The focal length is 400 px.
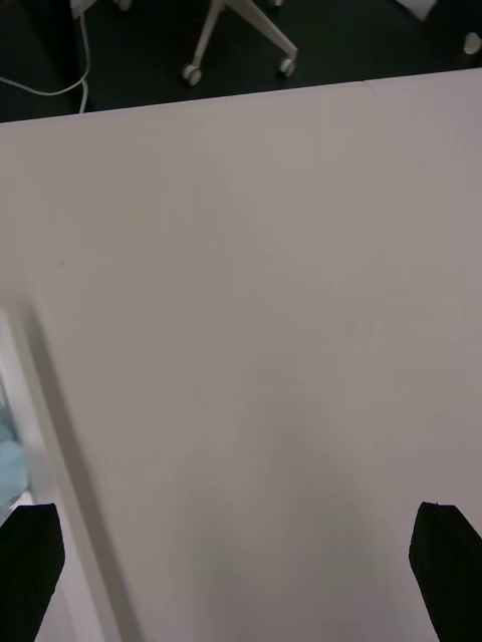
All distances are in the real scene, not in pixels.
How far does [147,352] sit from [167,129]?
0.741ft

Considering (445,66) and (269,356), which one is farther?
(445,66)

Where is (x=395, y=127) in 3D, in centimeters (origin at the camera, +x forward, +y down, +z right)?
(47.0, -23.3, 18.8)

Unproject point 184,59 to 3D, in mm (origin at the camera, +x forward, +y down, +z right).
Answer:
(1535, -1033, -215)

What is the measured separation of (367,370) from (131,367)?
199 mm

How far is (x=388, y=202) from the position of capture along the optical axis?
1.386 ft

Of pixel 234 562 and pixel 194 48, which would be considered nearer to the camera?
pixel 234 562

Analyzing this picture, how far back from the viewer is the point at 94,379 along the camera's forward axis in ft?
0.932

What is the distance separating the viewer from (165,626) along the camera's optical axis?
0.798ft

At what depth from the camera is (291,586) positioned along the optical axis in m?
0.269

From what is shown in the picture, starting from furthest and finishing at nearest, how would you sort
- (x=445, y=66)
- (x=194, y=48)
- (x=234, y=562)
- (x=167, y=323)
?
(x=445, y=66) > (x=194, y=48) > (x=167, y=323) > (x=234, y=562)

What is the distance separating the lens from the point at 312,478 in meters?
0.299

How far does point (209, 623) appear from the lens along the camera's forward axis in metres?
0.250

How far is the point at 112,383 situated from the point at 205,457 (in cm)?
8.6

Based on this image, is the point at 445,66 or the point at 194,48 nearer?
the point at 194,48

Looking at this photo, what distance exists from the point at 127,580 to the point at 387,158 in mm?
469

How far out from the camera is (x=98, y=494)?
259mm

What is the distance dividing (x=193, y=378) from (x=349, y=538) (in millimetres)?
167

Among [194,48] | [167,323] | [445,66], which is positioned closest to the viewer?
[167,323]

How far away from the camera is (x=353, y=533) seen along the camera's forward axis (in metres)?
0.293

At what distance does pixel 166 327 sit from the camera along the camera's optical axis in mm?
311

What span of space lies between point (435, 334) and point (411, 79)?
0.359 meters

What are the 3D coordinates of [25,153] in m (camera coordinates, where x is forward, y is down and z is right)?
(0.333, -0.143, -0.182)
